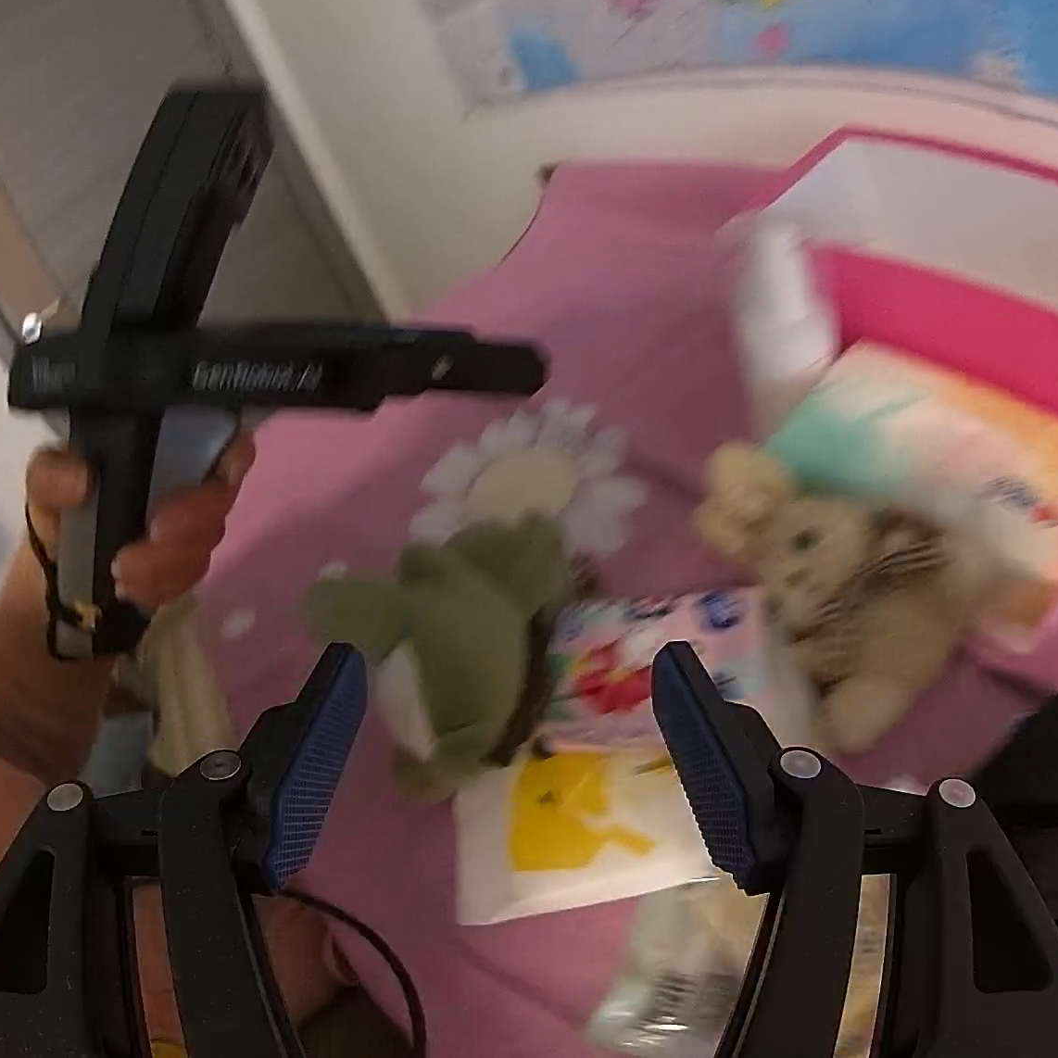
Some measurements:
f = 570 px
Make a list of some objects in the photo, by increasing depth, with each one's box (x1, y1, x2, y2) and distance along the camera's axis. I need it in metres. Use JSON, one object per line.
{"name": "beige teddy bear", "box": [695, 443, 990, 752], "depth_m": 0.159}
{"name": "green plush toy", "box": [304, 516, 576, 800], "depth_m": 0.164}
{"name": "white bottle", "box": [719, 215, 838, 441], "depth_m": 0.201}

